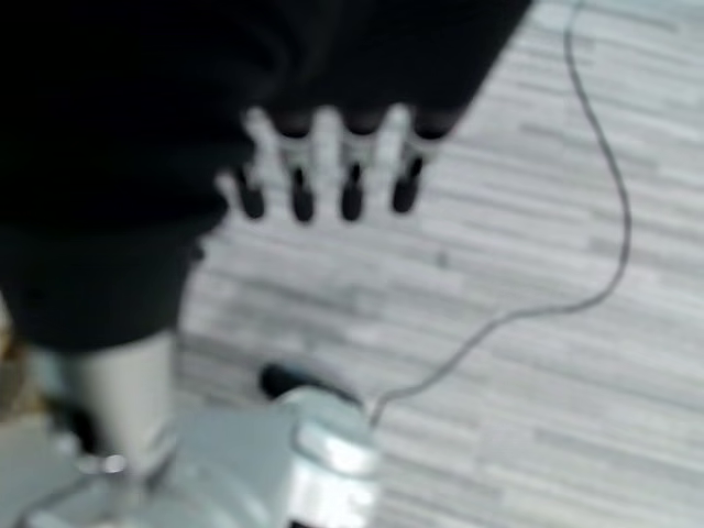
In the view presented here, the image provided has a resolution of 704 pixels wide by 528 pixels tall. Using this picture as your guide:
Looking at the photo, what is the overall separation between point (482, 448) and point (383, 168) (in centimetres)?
54.2

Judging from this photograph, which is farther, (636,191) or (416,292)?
(636,191)

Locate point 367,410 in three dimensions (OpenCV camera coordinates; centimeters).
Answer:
(5.5, 21.8, 58.3)

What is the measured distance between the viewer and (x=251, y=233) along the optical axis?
67.6cm

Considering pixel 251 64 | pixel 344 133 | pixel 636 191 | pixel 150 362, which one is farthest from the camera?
pixel 636 191

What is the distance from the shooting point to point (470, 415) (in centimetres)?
58.0

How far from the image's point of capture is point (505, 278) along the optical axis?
0.645m

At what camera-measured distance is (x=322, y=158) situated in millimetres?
721

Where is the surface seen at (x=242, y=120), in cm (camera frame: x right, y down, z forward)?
(-2.3, -3.9, 8.5)

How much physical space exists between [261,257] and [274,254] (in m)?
0.026

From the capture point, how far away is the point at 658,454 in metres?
0.558

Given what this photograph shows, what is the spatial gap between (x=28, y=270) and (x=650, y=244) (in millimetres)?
896

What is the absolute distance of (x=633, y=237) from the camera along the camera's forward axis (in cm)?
66.9

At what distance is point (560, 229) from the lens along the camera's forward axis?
67.3 centimetres

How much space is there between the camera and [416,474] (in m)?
0.557

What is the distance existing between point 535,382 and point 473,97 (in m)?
0.615

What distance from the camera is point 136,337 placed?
0.105 meters

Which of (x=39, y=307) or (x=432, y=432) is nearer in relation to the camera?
(x=39, y=307)

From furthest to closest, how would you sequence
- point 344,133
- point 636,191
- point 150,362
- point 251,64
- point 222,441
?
point 636,191, point 222,441, point 344,133, point 150,362, point 251,64

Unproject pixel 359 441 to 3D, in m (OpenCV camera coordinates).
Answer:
(0.024, 0.161, 0.349)

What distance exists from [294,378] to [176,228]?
0.536 m

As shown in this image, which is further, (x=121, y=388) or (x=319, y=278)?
(x=319, y=278)

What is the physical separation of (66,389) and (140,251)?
0.174ft
